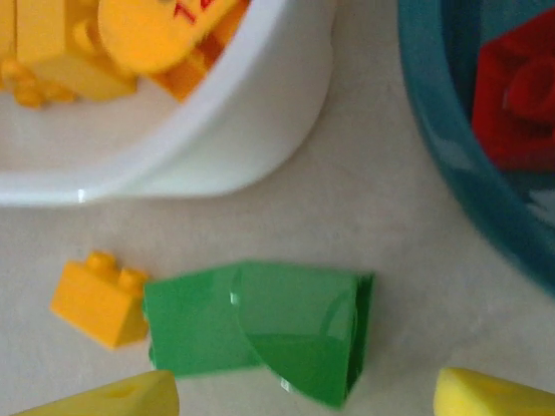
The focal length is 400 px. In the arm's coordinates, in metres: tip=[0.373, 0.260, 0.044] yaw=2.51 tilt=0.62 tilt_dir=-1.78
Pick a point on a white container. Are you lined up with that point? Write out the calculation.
White container: at (141, 144)
Where the gripper would land if it went straight down: (304, 390)
Offset right in the picture ≈ -0.019 m
Offset up in the picture ≈ 0.049 m
Picture right, in the arm's axes = (cos(yaw), sin(yaw)) = (cos(2.51), sin(2.51)) = (-0.807, 0.590)
Picture up, in the arm's axes = (-sin(yaw), cos(yaw)) = (-0.590, -0.807)
Move = offset right × picture right + offset up × picture up = -0.019 × (-0.807, 0.590) + 0.049 × (-0.590, -0.807) = (-0.014, -0.051) m
New position = tip + move = (0.373, 0.260) + (-0.014, -0.051) = (0.359, 0.209) m
Length of the move = √((-0.014)² + (-0.051)²) = 0.053 m
Lined up (within 0.02 m)? 0.053 ≥ 0.02, so no
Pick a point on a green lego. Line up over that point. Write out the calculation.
Green lego: at (295, 320)
Where the gripper would land if it went straight down: (304, 390)
Offset right in the picture ≈ -0.002 m
Offset up in the picture ≈ 0.016 m
Picture right, in the arm's axes = (cos(yaw), sin(yaw)) = (cos(2.51), sin(2.51)) = (-0.807, 0.590)
Picture up, in the arm's axes = (-sin(yaw), cos(yaw)) = (-0.590, -0.807)
Move = offset right × picture right + offset up × picture up = -0.002 × (-0.807, 0.590) + 0.016 × (-0.590, -0.807) = (-0.008, -0.014) m
New position = tip + move = (0.373, 0.260) + (-0.008, -0.014) = (0.365, 0.246) m
Length of the move = √((-0.008)² + (-0.014)²) = 0.016 m
Already lined up (within 0.02 m)? 0.016 < 0.02, so yes
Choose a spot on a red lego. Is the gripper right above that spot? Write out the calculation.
Red lego: at (549, 90)
Where the gripper would land if it went straight down: (304, 390)
Offset right in the picture ≈ 0.058 m
Offset up in the picture ≈ 0.068 m
Picture right, in the arm's axes = (cos(yaw), sin(yaw)) = (cos(2.51), sin(2.51)) = (-0.807, 0.590)
Picture up, in the arm's axes = (-sin(yaw), cos(yaw)) = (-0.590, -0.807)
Move = offset right × picture right + offset up × picture up = 0.058 × (-0.807, 0.590) + 0.068 × (-0.590, -0.807) = (-0.087, -0.021) m
New position = tip + move = (0.373, 0.260) + (-0.087, -0.021) = (0.286, 0.239) m
Length of the move = √((-0.087)² + (-0.021)²) = 0.089 m
Lined up (within 0.02 m)? 0.089 ≥ 0.02, so no
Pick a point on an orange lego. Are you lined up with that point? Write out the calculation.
Orange lego: at (98, 296)
Where the gripper would land if it went straight down: (304, 390)
Offset right in the picture ≈ -0.077 m
Offset up in the picture ≈ 0.022 m
Picture right, in the arm's axes = (cos(yaw), sin(yaw)) = (cos(2.51), sin(2.51)) = (-0.807, 0.590)
Picture up, in the arm's axes = (-sin(yaw), cos(yaw)) = (-0.590, -0.807)
Move = offset right × picture right + offset up × picture up = -0.077 × (-0.807, 0.590) + 0.022 × (-0.590, -0.807) = (0.049, -0.063) m
New position = tip + move = (0.373, 0.260) + (0.049, -0.063) = (0.422, 0.197) m
Length of the move = √(0.049² + (-0.063)²) = 0.080 m
Lined up (within 0.02 m)? 0.080 ≥ 0.02, so no
